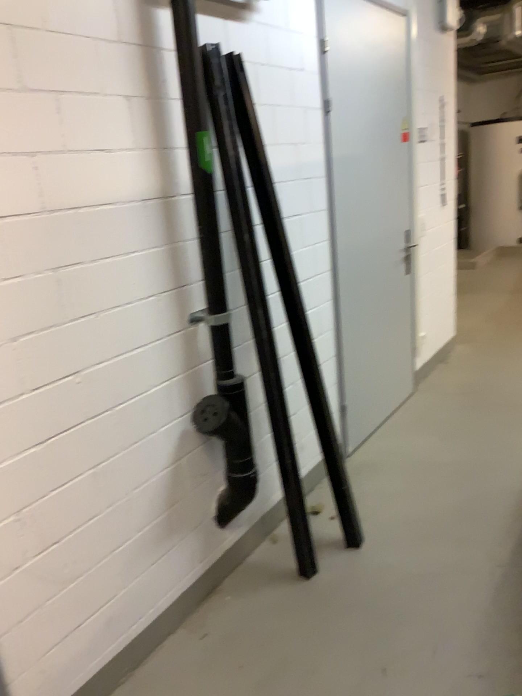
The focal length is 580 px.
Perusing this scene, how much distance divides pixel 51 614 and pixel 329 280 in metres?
1.84

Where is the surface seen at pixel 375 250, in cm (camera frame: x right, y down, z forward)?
(64, -50, 324)

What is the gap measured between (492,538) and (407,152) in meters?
2.31

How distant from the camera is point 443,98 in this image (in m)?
4.00

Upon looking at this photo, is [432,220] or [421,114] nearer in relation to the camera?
[421,114]

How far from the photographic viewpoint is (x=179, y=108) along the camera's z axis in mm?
1891

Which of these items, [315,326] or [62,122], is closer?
[62,122]

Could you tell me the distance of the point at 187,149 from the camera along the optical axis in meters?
1.93

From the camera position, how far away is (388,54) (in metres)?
3.19

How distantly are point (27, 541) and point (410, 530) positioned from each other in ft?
5.26

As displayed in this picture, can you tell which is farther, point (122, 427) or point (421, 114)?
point (421, 114)

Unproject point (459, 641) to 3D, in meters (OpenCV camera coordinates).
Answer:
(0.65, 0.98, 1.90)

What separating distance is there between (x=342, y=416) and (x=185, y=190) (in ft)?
5.23

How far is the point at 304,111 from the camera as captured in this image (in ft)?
8.36

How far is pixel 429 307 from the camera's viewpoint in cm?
405

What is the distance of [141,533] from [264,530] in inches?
30.7

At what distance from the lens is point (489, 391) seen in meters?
3.85

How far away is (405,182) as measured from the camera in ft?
11.7

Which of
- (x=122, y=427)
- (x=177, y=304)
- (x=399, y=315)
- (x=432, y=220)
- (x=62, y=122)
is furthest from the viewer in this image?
(x=432, y=220)

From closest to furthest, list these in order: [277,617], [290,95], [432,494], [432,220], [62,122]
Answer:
[62,122] < [277,617] < [290,95] < [432,494] < [432,220]

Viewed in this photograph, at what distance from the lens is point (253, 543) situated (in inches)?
97.3

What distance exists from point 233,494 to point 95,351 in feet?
2.91

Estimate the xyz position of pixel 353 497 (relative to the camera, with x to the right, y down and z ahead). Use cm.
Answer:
(45, 75, 278)
